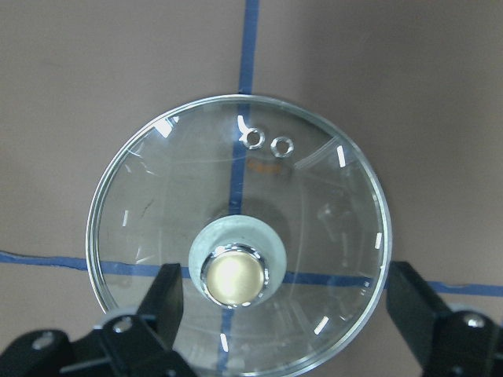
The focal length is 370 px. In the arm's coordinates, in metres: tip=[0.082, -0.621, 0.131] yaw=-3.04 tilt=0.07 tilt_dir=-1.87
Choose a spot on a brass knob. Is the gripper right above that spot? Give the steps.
Brass knob: pixel (234, 275)
Spot straight below the gripper: (272, 213)
Gap right in the image ~ -0.025 m
Gap up in the image ~ -0.023 m
Image right, in the arm's axes = (cos(yaw), sin(yaw)) = (cos(-3.04), sin(-3.04)) = (-0.995, -0.101)
Image up, in the arm's axes = (-sin(yaw), cos(yaw)) = (0.101, -0.995)
Move = gap right * image right + gap up * image up = -0.025 * (-0.995, -0.101) + (-0.023) * (0.101, -0.995) = (0.023, 0.025) m
New position = tip + move = (0.082, -0.621) + (0.023, 0.025) = (0.105, -0.596) m
Length of the move = sqrt(0.023**2 + 0.025**2) = 0.034 m
Lined up (within 0.02 m)? 0.034 >= 0.02, so no
